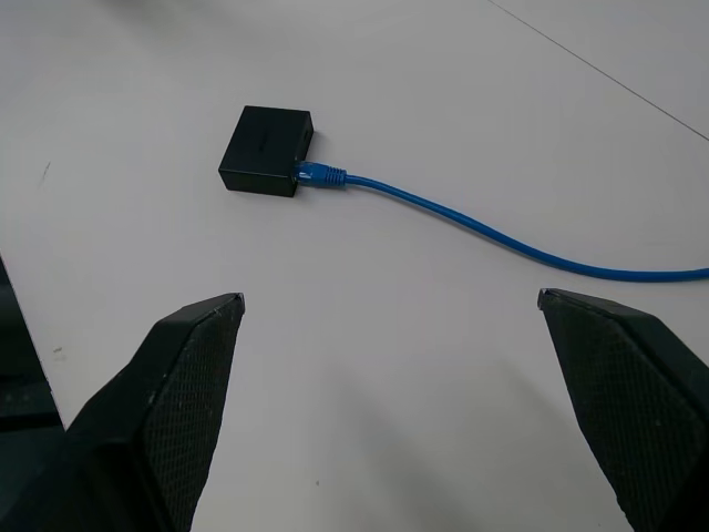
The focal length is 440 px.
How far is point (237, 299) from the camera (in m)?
0.100
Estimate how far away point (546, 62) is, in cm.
30.8
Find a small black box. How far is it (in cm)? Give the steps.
Location: (271, 137)
Endpoints: (229, 145), (305, 155)
Apparent size = √((305 − 229)² + (155 − 145)²) = 77 px
Real size ≈ 4.5 cm
Depth = focal length × real size / apparent size = 440 × 4.5 / 77 = 25.7 cm
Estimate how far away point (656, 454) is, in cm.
6.4
